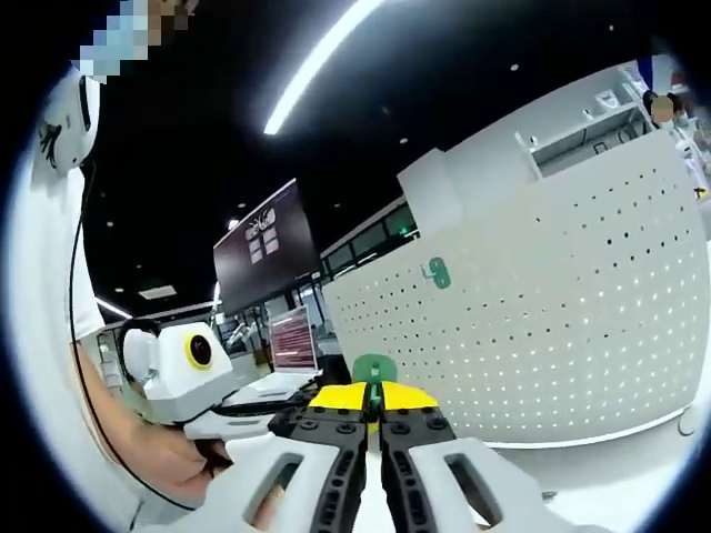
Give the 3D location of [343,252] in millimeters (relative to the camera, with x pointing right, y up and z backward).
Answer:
(-551, 448, -5016)

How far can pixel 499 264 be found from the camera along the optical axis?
0.256 metres

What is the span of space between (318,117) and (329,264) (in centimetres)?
384.1

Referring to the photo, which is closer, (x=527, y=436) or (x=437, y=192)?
(x=527, y=436)

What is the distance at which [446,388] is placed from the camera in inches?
13.36

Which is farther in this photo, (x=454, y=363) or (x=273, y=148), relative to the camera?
(x=273, y=148)

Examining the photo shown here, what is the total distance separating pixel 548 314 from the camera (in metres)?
0.215

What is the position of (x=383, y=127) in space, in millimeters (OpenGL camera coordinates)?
(155, 1602, -2212)

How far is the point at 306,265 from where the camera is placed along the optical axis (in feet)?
2.298

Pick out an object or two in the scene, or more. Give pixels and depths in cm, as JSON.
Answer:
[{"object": "white perforated mounting plate", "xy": [533, 333], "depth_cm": 23.1}]

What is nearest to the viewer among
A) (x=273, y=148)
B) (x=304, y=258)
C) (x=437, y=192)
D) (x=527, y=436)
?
(x=527, y=436)

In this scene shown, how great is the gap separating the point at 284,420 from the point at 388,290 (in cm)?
30.9

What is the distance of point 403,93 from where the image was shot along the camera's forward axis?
1.770 meters

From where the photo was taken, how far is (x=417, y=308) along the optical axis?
36.0cm

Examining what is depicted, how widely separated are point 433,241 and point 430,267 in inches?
1.47

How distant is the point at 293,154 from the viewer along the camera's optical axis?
224.3cm

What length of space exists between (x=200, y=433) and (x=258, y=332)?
4.417 meters

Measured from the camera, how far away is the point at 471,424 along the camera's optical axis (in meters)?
0.307
